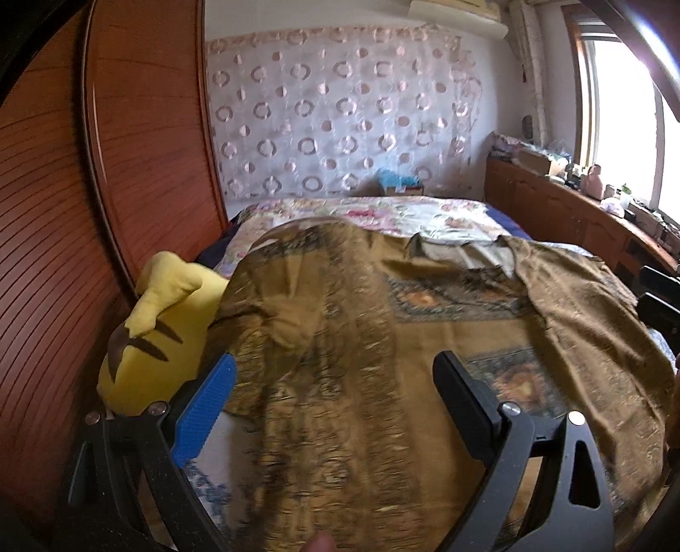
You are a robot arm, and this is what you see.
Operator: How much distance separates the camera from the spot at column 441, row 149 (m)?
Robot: It's roughly 1.792m from the lens.
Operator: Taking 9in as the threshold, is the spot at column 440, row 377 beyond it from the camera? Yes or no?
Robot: No.
